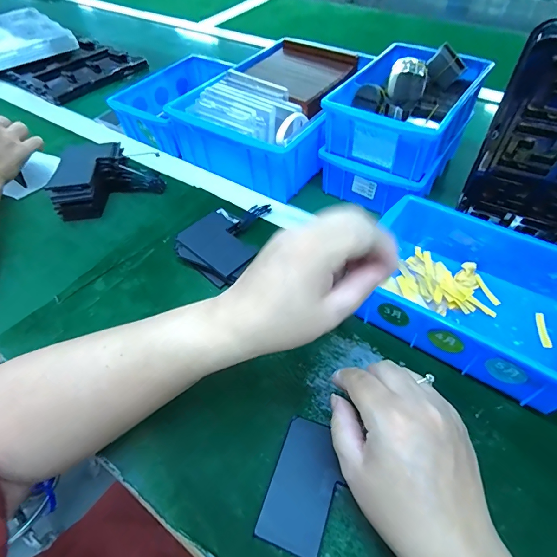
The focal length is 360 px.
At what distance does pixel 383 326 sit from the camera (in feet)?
1.13

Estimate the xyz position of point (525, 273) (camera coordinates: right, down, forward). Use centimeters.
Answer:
(24.4, -0.5, 35.7)

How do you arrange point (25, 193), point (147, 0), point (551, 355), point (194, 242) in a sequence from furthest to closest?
point (147, 0)
point (25, 193)
point (194, 242)
point (551, 355)

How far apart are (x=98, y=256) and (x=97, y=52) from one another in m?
0.66

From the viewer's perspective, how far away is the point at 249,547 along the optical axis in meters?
0.25

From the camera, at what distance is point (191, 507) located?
26.7 centimetres

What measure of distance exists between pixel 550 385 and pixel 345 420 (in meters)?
0.16

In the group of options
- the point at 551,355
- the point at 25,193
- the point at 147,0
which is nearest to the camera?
the point at 551,355

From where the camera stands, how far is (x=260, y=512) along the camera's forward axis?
0.26 meters

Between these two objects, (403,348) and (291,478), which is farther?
(403,348)

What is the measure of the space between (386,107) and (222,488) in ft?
1.42

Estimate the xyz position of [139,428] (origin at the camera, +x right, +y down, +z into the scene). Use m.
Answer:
(-0.117, 0.126, 0.305)

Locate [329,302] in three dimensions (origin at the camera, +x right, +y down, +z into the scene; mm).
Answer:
(30, 14, 213)

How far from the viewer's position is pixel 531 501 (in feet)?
0.85

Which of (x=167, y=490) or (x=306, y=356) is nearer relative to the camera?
(x=167, y=490)

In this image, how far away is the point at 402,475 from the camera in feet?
0.61

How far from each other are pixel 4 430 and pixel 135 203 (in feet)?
1.10

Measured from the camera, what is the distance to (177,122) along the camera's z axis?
0.48 m

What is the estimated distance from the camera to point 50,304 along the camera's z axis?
38.2cm

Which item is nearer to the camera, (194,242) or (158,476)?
(158,476)

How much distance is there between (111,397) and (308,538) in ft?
0.54

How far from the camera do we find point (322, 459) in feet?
0.91

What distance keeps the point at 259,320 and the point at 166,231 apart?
0.28m
